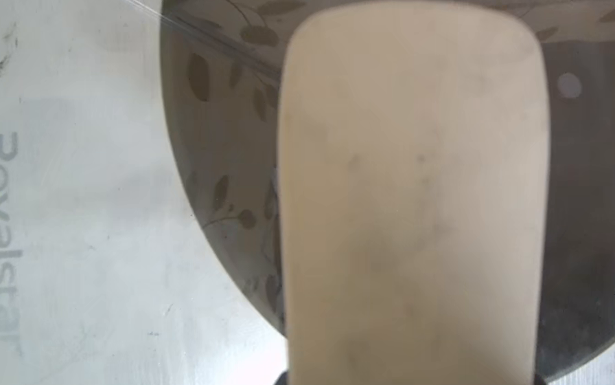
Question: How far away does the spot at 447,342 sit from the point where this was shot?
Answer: 2.9in

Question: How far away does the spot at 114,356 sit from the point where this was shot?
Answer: 12.0in

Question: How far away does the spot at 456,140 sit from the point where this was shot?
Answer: 2.7in

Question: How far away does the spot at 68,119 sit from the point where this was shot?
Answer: 11.0in

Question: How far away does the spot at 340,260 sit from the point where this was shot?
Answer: 2.9in

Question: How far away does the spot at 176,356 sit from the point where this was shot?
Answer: 12.1in

